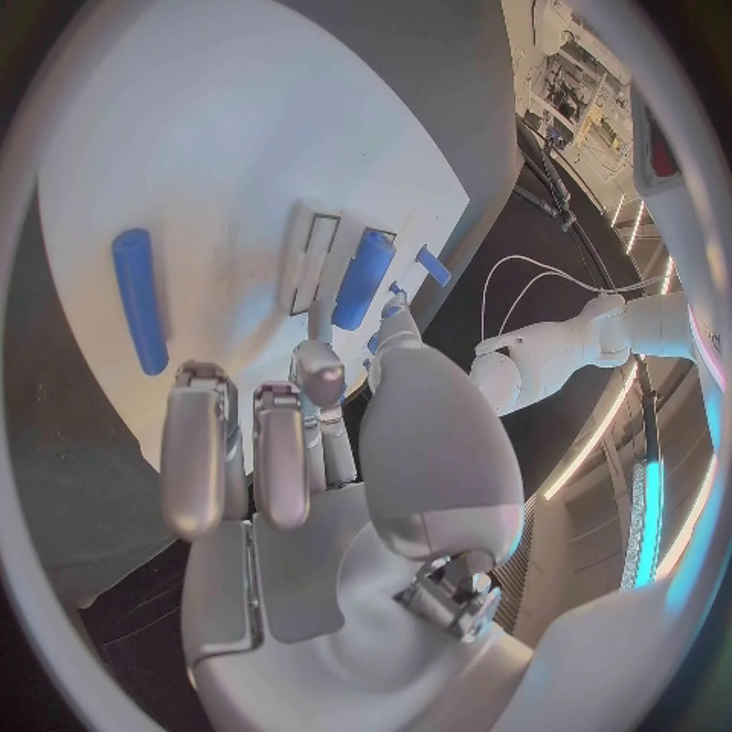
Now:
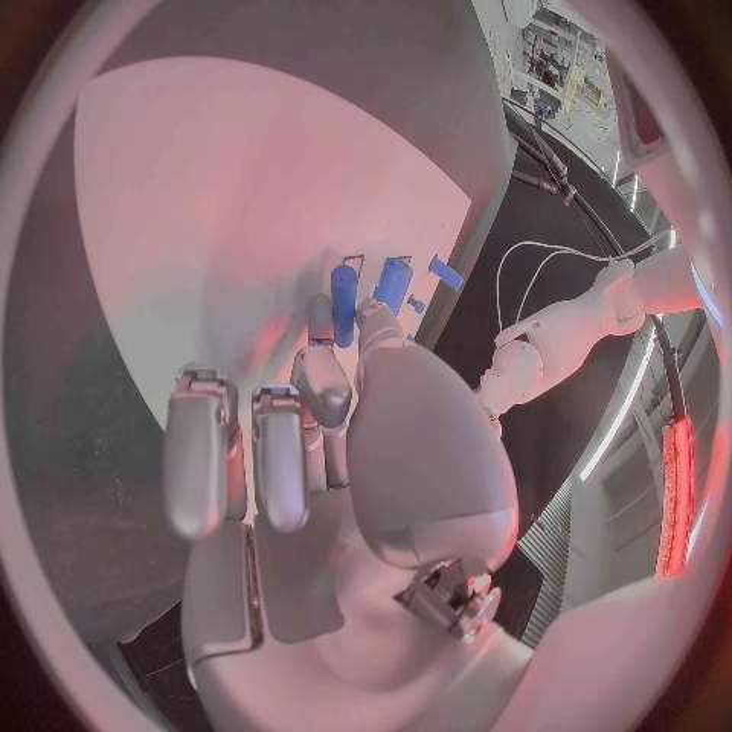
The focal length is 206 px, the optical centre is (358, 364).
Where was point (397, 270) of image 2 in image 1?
[377, 245]
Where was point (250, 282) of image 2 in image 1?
[202, 227]
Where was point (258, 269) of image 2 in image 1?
[213, 212]
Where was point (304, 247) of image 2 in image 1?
[270, 197]
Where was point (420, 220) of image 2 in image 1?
[412, 201]
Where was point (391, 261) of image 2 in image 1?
[371, 233]
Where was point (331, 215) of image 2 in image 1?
[307, 167]
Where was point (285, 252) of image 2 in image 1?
[247, 198]
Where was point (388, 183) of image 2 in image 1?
[379, 148]
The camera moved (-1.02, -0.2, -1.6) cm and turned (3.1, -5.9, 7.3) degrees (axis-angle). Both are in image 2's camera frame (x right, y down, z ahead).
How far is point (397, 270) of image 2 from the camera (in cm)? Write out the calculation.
In image 1: (377, 245)
Lens distortion: too large to triangulate
Estimated depth: about 13.7 cm
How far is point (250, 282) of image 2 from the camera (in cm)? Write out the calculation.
In image 1: (202, 227)
Lens distortion: too large to triangulate
Estimated depth: about 8.6 cm
